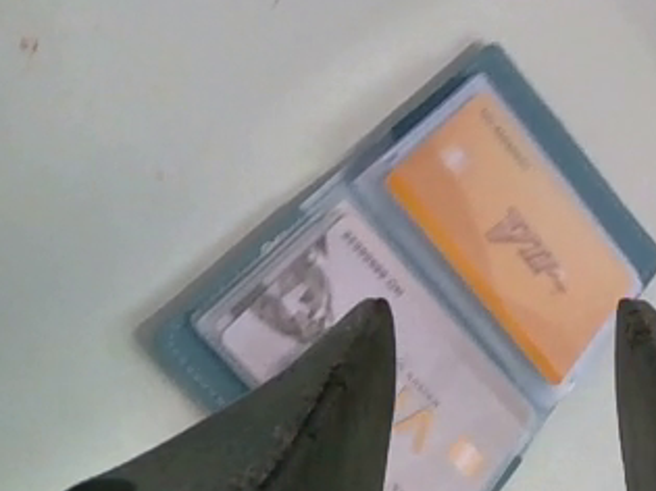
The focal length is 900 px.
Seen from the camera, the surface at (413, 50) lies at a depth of 30 centimetres.
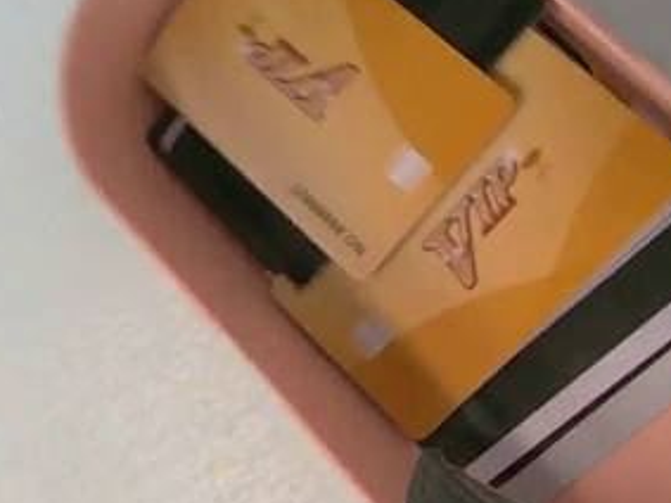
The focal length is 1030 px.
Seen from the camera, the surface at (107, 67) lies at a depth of 26 centimetres.
